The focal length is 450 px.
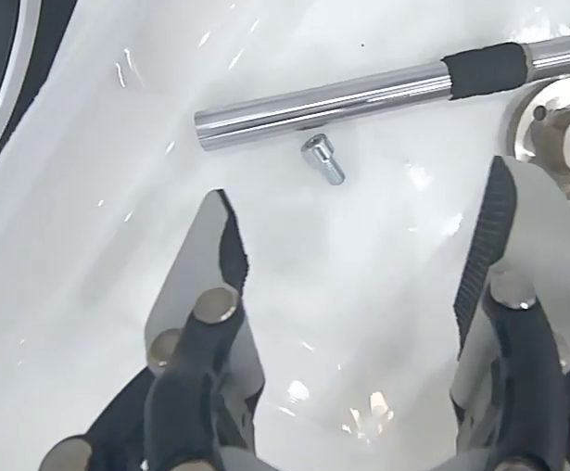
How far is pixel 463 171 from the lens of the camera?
199mm

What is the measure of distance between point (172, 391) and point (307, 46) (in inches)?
5.79

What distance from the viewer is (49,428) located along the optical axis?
245mm

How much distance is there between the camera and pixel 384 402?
0.804ft

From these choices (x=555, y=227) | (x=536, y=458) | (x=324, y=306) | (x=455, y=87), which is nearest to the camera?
(x=536, y=458)

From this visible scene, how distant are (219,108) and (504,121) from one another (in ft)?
0.418

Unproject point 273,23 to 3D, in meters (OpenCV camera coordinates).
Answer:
(-0.006, -0.086, 0.179)

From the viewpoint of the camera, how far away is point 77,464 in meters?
0.079

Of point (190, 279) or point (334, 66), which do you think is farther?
point (334, 66)

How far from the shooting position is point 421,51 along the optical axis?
0.180m

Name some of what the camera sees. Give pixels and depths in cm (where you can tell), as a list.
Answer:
- black band (487, 70)
- small bolt (322, 160): 19.7 cm

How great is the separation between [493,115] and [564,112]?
31 mm

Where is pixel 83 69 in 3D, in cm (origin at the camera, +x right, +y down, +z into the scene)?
(-8.0, -6.5, 18.5)

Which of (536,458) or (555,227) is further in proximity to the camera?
(555,227)

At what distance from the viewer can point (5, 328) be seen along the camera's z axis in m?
0.225

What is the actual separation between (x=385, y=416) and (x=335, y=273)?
0.086 m

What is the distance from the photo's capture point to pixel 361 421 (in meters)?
0.249

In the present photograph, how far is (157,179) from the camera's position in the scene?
20.4cm
